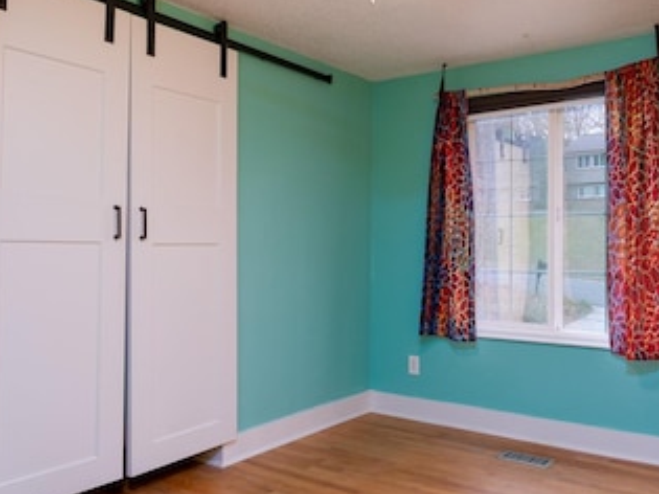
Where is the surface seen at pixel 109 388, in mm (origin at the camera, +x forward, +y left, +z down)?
(2831, 943, 620)

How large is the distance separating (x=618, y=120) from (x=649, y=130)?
0.18 metres

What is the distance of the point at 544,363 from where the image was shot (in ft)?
11.4

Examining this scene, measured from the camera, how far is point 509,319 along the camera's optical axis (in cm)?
371

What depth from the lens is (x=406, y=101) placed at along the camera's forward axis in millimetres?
4140

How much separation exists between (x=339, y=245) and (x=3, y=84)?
2.16 m

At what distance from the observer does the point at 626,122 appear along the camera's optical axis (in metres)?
3.05

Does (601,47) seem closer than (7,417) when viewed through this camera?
No

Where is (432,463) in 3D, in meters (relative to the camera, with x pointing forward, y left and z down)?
(3.22, -0.57, 1.17)

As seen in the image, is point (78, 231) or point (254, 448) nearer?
point (78, 231)

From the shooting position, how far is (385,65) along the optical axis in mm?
3926

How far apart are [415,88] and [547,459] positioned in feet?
8.26

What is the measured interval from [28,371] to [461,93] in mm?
2781

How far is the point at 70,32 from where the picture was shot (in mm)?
2662

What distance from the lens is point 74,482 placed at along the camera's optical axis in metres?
2.72

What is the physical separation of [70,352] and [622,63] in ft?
10.2

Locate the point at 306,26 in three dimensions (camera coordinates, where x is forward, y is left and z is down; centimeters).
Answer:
(326, 10, -119)

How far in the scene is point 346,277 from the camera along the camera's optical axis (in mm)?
4135

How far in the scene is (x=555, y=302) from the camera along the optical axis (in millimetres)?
3480

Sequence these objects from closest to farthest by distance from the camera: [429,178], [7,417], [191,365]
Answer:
[7,417] < [191,365] < [429,178]

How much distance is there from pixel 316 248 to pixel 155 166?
1.24 metres

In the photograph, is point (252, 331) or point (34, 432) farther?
point (252, 331)

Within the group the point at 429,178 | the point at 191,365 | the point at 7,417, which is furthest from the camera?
the point at 429,178
